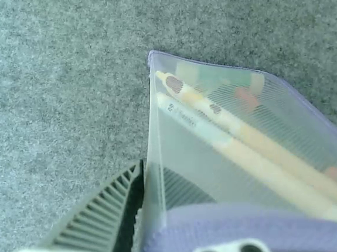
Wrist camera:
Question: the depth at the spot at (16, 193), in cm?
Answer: about 26.1 cm

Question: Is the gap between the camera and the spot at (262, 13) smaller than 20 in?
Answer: yes

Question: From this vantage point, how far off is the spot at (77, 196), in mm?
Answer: about 265 mm

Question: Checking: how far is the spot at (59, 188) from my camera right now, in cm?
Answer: about 26.3 cm

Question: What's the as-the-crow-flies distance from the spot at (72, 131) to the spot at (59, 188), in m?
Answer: about 0.059 m

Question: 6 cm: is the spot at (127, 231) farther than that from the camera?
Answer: yes

